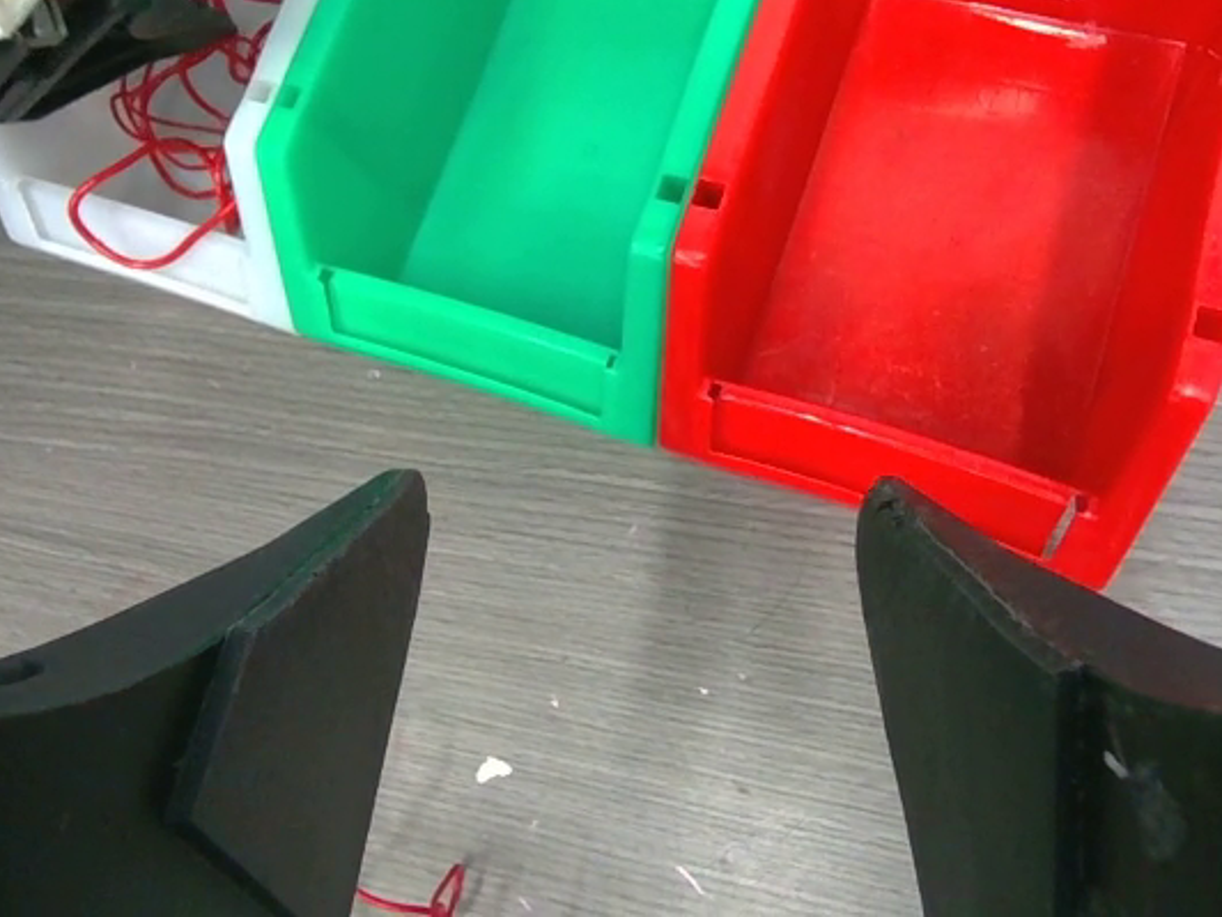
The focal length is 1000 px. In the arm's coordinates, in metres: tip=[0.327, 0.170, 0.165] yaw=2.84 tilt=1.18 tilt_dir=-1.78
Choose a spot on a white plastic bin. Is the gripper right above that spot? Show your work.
White plastic bin: at (47, 152)
Spot straight below the gripper: (757, 584)
Gap right in the picture: about -0.228 m
Gap up in the picture: about 0.143 m
Picture right, in the arm's axes = (cos(yaw), sin(yaw)) = (cos(2.84), sin(2.84)) = (-0.955, 0.297)
Picture up, in the arm's axes = (-sin(yaw), cos(yaw)) = (-0.297, -0.955)
Move = gap right * picture right + gap up * picture up = -0.228 * (-0.955, 0.297) + 0.143 * (-0.297, -0.955) = (0.175, -0.204) m
Goal = tip + move = (0.327, 0.170) + (0.175, -0.204) = (0.502, -0.034) m
Distance to move = sqrt(0.175^2 + (-0.204)^2) = 0.269 m
Lined up (within 0.02 m)? 0.269 >= 0.02, so no
